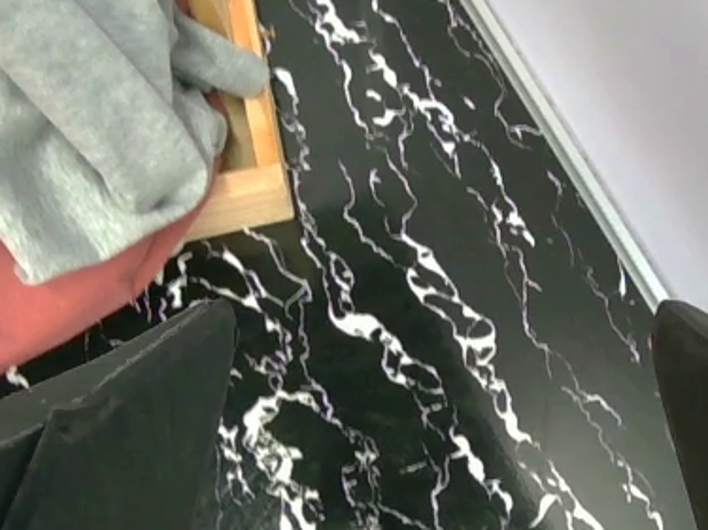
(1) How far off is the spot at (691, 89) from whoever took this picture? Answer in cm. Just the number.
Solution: 38.0
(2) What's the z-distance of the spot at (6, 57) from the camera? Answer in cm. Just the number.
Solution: 29.7
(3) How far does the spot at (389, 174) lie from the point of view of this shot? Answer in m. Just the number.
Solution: 0.513
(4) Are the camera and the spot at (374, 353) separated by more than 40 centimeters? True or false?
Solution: true
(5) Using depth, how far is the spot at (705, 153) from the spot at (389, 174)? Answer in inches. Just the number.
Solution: 8.3
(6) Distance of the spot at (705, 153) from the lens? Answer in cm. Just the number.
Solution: 39.3
